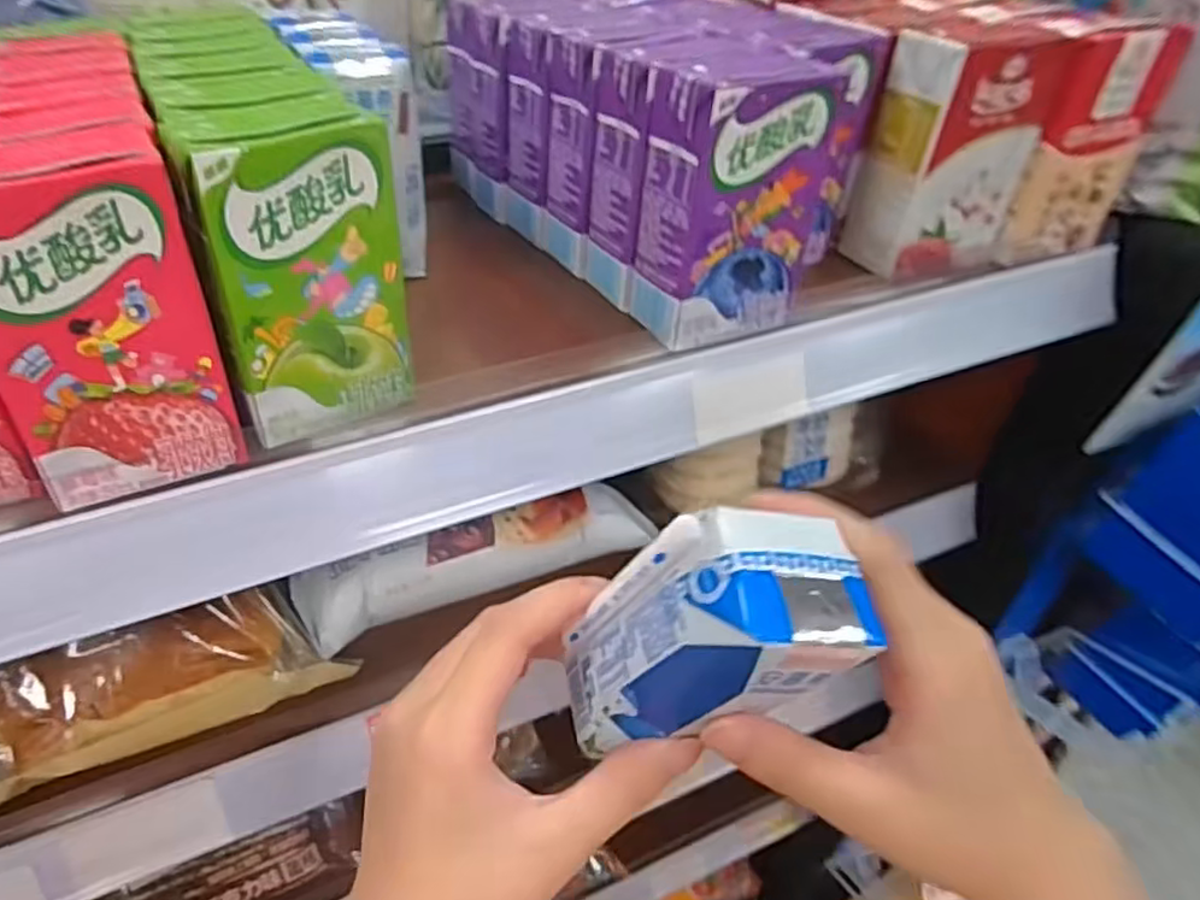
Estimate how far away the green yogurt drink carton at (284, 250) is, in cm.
27.3
